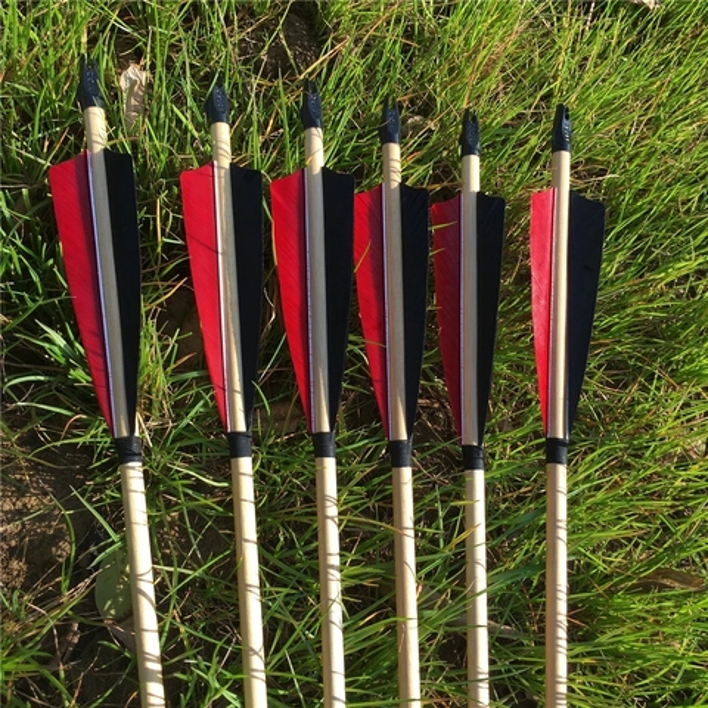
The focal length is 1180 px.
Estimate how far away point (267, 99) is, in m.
0.61
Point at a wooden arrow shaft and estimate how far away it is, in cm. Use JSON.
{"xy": [229, 276], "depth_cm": 54.8}
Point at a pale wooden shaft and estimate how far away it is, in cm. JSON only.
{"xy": [108, 269], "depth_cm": 53.3}
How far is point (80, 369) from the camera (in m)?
0.55
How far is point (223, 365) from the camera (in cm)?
54.5
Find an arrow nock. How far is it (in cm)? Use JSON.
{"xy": [89, 84], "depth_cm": 53.3}
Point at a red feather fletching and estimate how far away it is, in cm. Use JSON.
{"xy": [81, 267], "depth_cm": 53.4}
